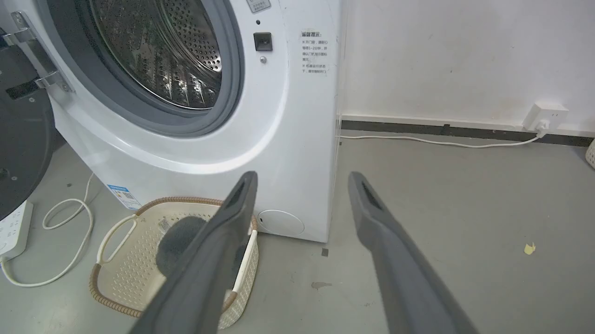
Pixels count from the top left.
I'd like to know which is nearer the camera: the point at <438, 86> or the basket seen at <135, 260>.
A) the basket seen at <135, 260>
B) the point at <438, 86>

A) the basket seen at <135, 260>

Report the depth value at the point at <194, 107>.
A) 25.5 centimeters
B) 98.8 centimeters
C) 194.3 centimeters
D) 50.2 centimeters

D) 50.2 centimeters

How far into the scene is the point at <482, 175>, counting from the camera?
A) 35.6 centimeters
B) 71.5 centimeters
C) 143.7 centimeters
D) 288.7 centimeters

B) 71.5 centimeters

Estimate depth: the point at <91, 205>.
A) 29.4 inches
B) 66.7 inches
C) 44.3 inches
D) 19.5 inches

A) 29.4 inches

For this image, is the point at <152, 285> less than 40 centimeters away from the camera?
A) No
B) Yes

A) No

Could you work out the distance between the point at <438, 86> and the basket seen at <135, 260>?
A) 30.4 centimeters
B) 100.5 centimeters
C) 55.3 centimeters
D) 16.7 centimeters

B) 100.5 centimeters

